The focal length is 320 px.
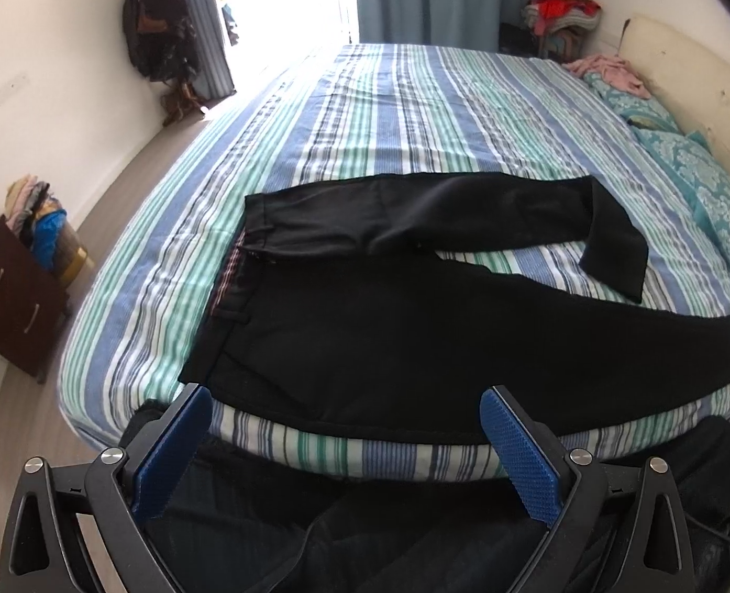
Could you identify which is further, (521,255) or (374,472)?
(521,255)

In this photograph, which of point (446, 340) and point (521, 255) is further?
point (521, 255)

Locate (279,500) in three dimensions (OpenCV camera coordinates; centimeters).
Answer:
(-8.5, 21.2, 27.9)

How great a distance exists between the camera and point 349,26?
2020mm

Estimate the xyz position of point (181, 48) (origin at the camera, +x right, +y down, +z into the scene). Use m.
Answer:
(-1.250, -1.753, 1.488)

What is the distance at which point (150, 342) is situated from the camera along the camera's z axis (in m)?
0.370

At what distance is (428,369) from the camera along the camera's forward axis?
32.6 cm

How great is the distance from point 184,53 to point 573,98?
7.817 ft

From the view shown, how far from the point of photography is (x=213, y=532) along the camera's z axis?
239 mm

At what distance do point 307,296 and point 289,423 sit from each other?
15.3cm

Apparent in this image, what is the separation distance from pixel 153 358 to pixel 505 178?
2.156 feet

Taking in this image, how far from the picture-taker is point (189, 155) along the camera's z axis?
0.679 m

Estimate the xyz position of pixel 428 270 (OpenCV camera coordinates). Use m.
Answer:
(0.079, -0.032, 0.395)

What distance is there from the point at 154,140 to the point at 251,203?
221.0 centimetres

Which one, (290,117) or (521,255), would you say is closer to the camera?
(521,255)

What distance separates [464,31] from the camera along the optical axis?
1.639 metres

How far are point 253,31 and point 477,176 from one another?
3.252 metres

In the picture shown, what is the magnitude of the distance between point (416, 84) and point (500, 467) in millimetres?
1076

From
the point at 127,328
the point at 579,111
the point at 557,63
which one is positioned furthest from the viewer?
the point at 557,63

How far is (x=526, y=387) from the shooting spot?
0.309 meters

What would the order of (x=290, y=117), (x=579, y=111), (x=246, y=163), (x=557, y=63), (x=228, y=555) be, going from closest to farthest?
1. (x=228, y=555)
2. (x=246, y=163)
3. (x=290, y=117)
4. (x=579, y=111)
5. (x=557, y=63)

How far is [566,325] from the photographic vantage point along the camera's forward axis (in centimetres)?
35.1

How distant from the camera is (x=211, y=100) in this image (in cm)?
217.0
